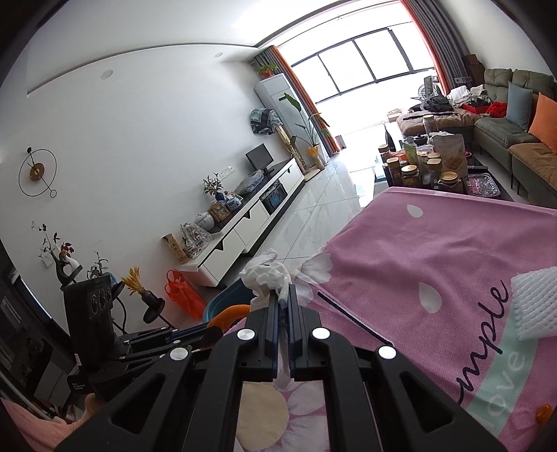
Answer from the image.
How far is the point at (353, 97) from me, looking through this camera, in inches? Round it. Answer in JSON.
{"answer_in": 138}

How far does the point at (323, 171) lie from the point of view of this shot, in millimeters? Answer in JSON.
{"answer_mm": 2894}

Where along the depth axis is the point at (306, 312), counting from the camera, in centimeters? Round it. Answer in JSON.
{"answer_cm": 9}

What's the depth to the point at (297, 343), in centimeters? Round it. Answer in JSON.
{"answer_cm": 7}

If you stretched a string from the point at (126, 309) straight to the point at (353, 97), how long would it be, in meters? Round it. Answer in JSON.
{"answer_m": 4.91}

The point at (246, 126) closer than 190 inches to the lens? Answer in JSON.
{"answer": true}

